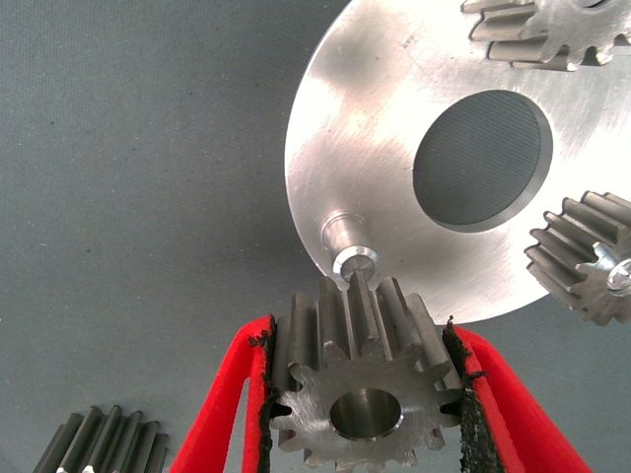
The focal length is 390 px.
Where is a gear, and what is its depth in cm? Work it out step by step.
Pixel: (582, 255)
Opposite edges: (578, 202), (578, 309)
Apparent size = 309 - 202 = 107 px
Real size ≈ 4.0 cm
Distance = focal length * real size / apparent size = 390 * 4.0 / 107 = 14.6 cm
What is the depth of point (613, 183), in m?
0.148
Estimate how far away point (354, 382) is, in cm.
7.5
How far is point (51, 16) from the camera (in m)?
0.111
